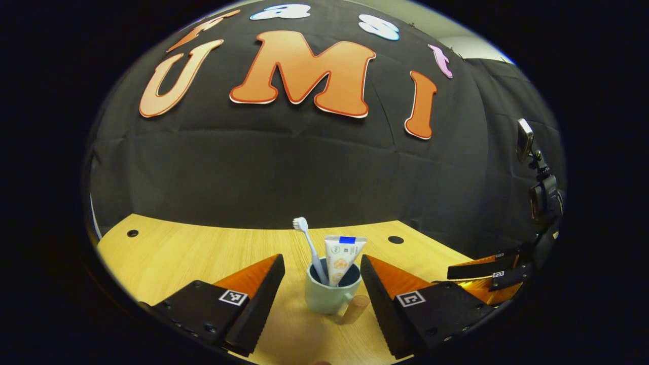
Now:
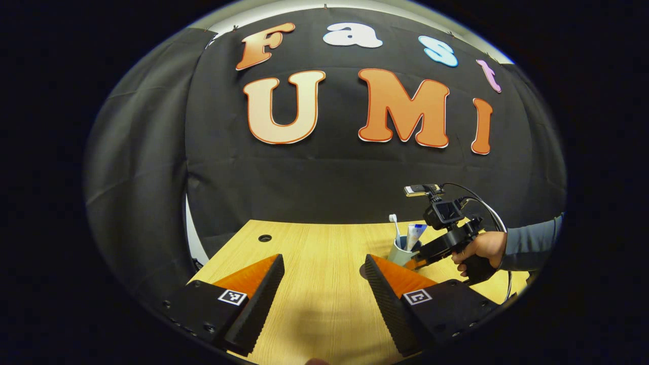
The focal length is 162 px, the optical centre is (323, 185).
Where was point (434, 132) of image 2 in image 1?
[345, 95]
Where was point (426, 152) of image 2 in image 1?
[333, 123]
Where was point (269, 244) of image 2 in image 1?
[133, 240]
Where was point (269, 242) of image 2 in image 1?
[134, 238]
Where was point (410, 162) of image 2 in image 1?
[307, 136]
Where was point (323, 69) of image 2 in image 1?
[225, 38]
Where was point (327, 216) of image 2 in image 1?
[196, 213]
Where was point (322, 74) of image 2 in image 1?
[220, 41]
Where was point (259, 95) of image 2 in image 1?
[161, 70]
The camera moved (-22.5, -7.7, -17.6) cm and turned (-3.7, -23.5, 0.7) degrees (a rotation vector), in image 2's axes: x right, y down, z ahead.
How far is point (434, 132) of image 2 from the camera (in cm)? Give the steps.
Match in image 1: (345, 95)
Lens distortion: too large to triangulate
Estimated depth ≈ 49.1 cm
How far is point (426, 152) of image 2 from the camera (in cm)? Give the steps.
Match in image 1: (333, 123)
Lens distortion: too large to triangulate
Estimated depth ≈ 53.8 cm
